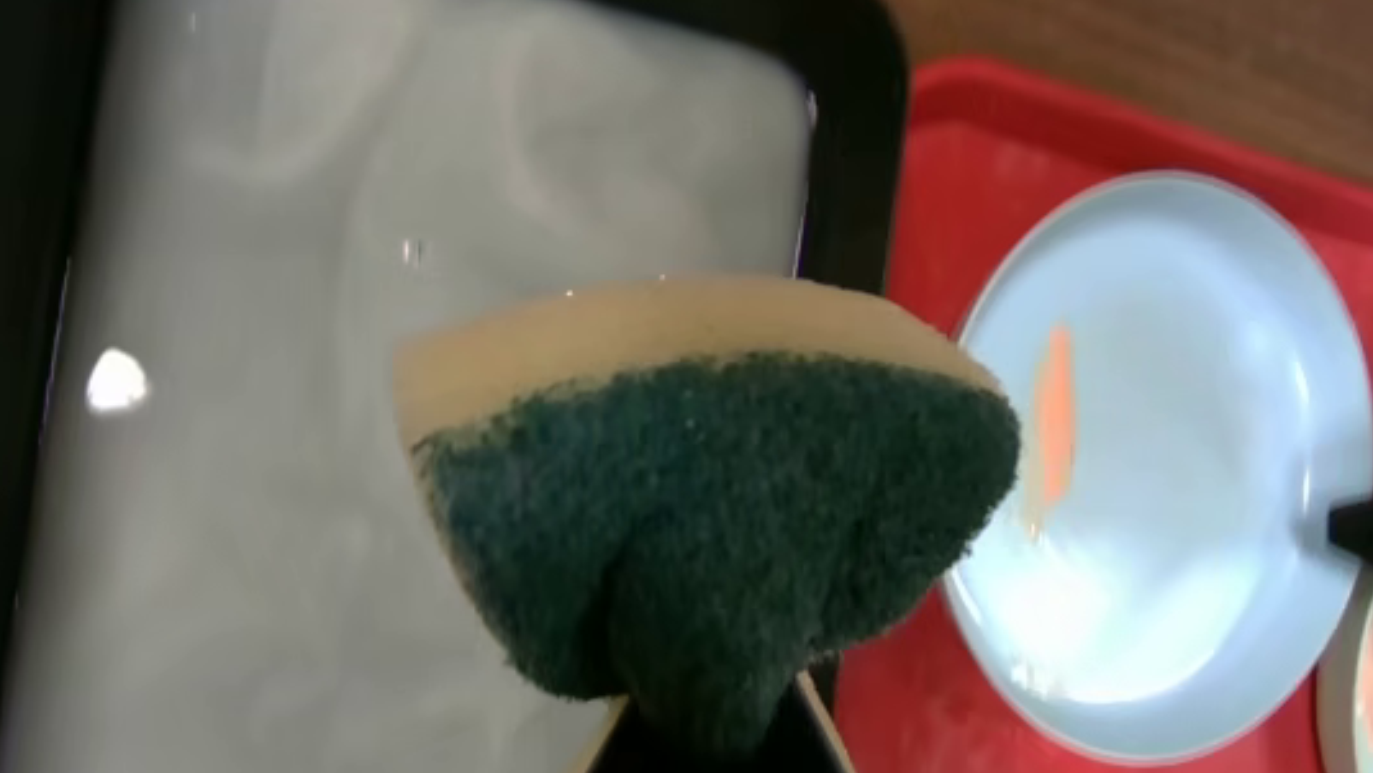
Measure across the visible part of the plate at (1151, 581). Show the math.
True span ≈ 19.5 cm
Edges: (1148, 762), (1180, 172)
Span in pixels = √((1180 − 1148)² + (762 − 172)²) = 591 px
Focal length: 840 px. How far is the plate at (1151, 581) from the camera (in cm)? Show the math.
Distance from the camera = focal length × true span / span in pixels = 840 × 19.5 / 591 = 27.7 cm
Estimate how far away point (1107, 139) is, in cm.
26.6
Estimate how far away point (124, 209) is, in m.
0.182
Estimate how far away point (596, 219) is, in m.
0.217
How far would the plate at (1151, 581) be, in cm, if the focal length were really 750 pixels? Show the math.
Distance from the camera = focal length × true span / span in pixels = 750 × 19.5 / 591 = 24.7 cm
